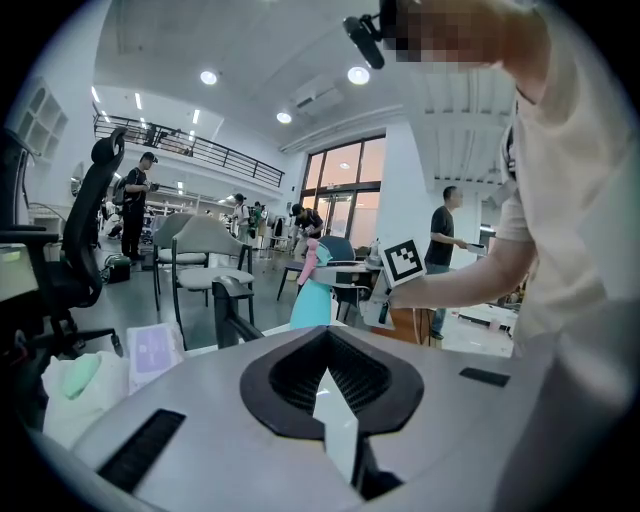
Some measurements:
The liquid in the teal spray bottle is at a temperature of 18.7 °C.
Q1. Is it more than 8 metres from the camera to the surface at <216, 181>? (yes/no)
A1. No.

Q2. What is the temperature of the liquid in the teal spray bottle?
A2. 18.7 °C

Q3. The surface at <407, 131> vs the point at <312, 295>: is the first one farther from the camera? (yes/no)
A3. Yes.

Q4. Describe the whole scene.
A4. The wide-angle view looks across a large white room with ceiling lights, an upper level with a railing, and tall windows at the back. Chairs stand around the floor and several people are standing in the background. In the foreground is a grey surface with a black ribbed fitting, and a person in a light shirt stands close by on the right.

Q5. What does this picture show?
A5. A fisheye view of a large, bright indoor workspace, with a person reaching in from the right near a teal and pink spray bottle and several other people in the background.

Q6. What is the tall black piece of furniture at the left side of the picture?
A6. An office chair

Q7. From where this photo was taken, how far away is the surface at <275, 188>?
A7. 6.01 metres.

